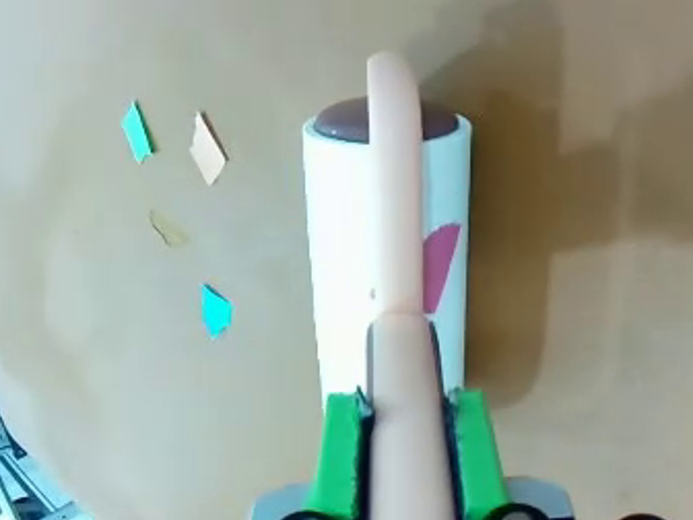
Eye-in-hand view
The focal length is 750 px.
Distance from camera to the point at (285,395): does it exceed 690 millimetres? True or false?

false

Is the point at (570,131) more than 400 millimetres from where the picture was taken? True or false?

false

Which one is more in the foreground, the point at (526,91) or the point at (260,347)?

the point at (526,91)

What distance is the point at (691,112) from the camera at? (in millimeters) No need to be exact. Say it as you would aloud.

one hundred sixty-five millimetres

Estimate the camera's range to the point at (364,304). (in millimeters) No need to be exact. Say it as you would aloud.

one hundred ninety millimetres

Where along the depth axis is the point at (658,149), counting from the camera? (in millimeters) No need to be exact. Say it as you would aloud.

one hundred seventy-five millimetres

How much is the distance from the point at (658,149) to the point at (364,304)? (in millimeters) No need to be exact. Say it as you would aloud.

eighty-five millimetres

